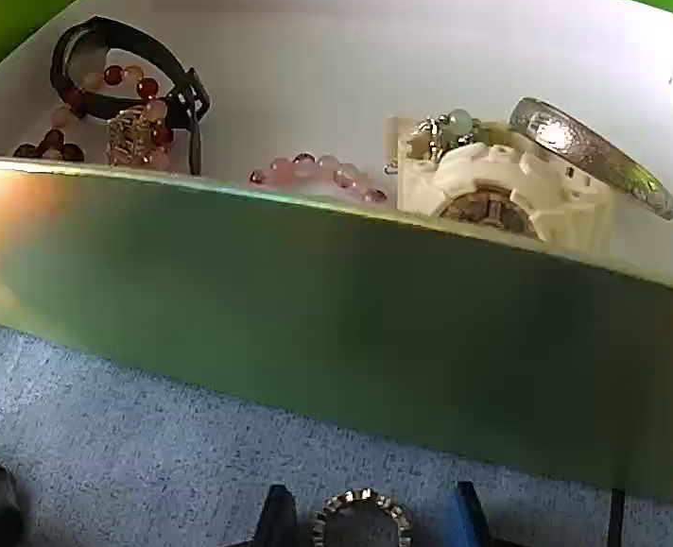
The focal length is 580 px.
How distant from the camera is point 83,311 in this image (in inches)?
5.13

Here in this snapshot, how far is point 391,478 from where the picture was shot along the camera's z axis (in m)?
0.130

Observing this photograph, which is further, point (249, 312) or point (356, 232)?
point (249, 312)

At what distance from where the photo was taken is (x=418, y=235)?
7.8cm

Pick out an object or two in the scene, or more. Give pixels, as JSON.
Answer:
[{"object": "studded ring", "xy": [363, 539]}]

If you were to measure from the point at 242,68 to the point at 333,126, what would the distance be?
0.206 ft

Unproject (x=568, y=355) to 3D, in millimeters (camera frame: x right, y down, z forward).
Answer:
(37, 12, 87)

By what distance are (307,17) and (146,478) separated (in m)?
0.226

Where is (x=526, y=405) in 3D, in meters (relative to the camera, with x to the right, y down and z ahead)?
(0.035, 0.024, 0.102)

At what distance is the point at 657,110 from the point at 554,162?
0.117 m

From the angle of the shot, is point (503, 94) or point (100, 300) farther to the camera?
point (503, 94)

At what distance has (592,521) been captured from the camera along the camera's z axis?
0.389 feet

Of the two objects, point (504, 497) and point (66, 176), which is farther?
point (504, 497)

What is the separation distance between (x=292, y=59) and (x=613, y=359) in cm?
20.5

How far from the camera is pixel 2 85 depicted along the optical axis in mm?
205

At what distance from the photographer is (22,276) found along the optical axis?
127mm

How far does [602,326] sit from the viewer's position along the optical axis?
0.079m

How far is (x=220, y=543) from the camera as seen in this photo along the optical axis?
12.1 centimetres
